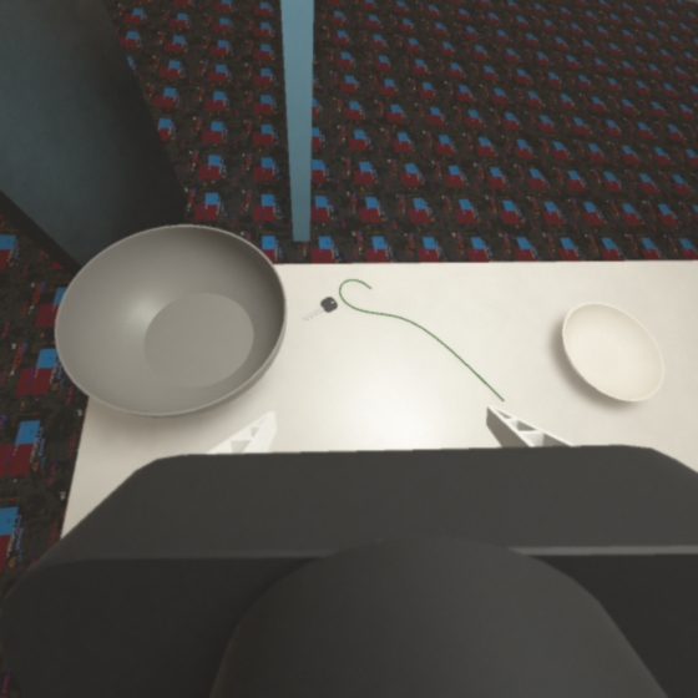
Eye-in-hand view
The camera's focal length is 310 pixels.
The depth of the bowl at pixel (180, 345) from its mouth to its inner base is 0.073 m.
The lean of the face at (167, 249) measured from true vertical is 19°.
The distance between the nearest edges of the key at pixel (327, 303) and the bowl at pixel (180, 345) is 0.042 m.
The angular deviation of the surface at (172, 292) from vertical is 57°.
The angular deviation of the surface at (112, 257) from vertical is 4°.
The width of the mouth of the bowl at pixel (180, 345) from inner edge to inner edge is 0.216 m.
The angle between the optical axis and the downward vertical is 23°.
